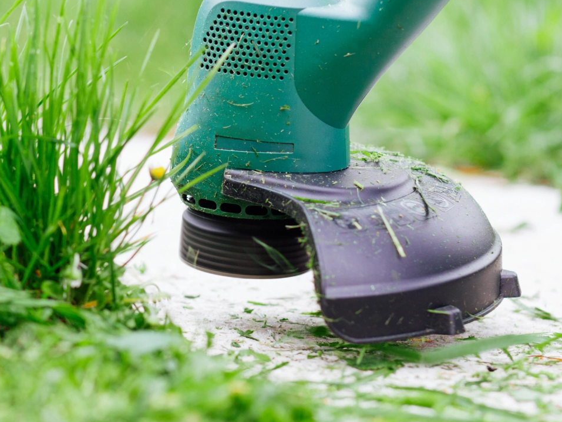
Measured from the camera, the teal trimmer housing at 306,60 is 769 mm away.
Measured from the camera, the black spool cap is 789 mm away.
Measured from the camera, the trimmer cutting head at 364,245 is 719 mm away.
